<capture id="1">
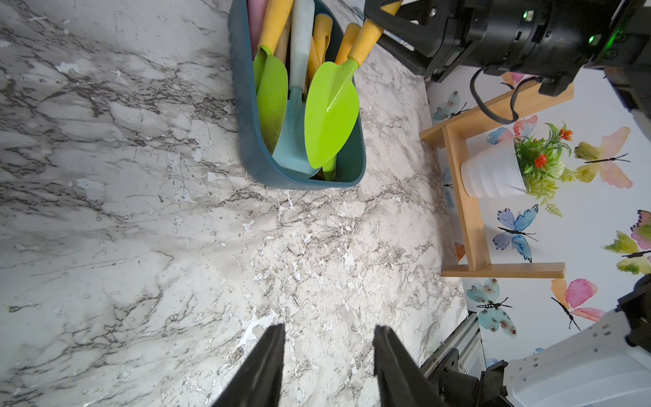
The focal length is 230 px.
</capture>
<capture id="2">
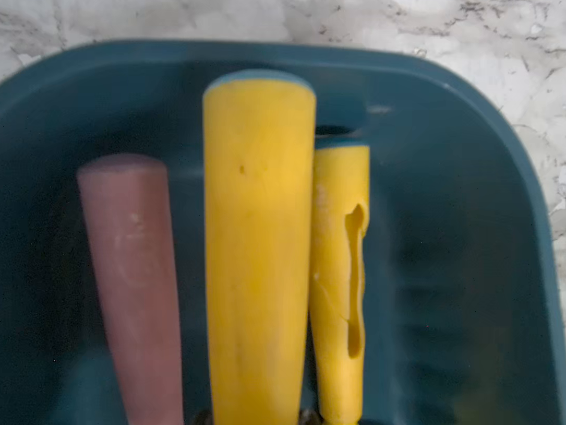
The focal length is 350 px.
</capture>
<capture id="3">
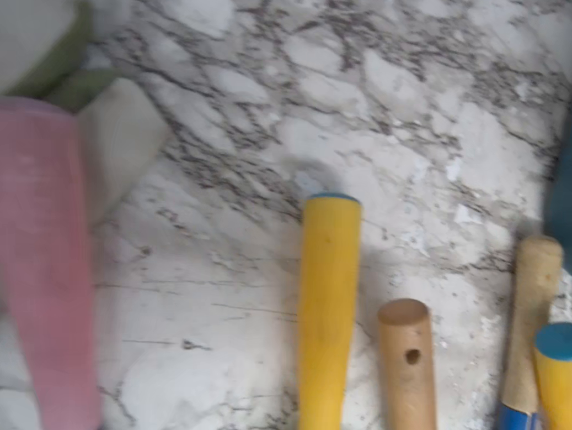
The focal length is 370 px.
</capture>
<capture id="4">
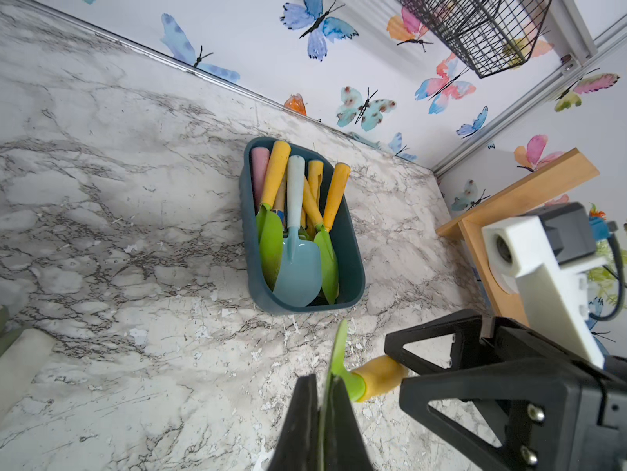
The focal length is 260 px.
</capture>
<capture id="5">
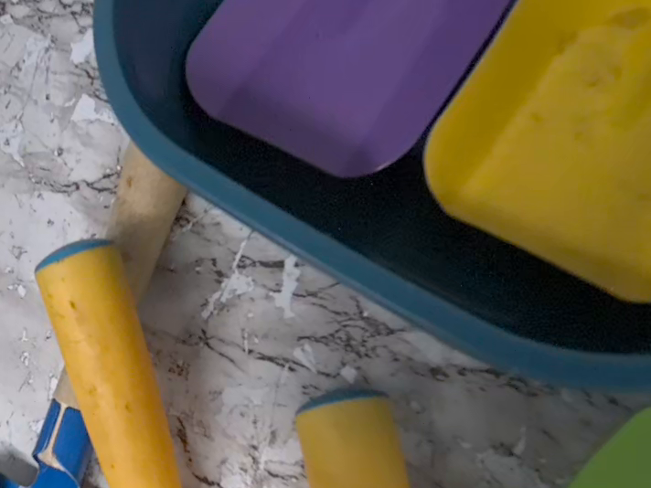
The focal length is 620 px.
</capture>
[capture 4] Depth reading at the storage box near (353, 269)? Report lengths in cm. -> 39.7
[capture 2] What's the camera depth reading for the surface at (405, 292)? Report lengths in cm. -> 16.0
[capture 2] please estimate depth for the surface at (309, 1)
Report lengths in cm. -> 17.5
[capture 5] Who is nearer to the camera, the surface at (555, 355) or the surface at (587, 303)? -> surface at (555, 355)
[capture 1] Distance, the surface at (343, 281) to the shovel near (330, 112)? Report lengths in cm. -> 22.2
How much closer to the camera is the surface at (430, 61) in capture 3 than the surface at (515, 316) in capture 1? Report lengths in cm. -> 44.9
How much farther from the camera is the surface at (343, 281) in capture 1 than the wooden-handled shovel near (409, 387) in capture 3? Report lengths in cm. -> 19.7
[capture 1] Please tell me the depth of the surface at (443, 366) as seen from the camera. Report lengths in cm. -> 48.6
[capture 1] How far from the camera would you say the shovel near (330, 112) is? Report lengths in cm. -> 26.0
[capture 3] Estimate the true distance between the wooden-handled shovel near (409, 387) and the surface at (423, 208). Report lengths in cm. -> 8.5
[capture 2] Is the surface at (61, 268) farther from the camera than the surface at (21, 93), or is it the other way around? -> surface at (61, 268)
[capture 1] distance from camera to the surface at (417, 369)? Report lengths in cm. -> 7.0
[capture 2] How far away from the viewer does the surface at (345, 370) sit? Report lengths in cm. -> 13.7
